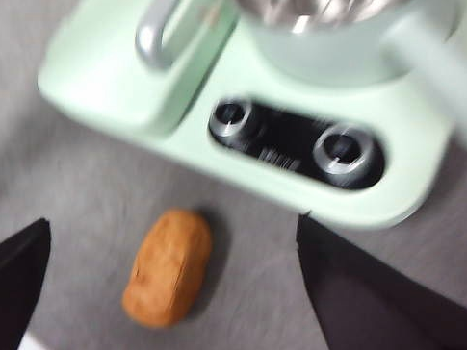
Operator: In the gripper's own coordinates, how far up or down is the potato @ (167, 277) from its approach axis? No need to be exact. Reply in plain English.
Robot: The up/down move of the end effector in its own frame that lines it up with the potato @ (167, 277) is 15 centimeters down.
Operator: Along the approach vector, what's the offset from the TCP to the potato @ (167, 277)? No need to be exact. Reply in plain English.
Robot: Moving straight along its axis, the tool tip reaches the level of the potato @ (167, 277) after 16 centimeters.
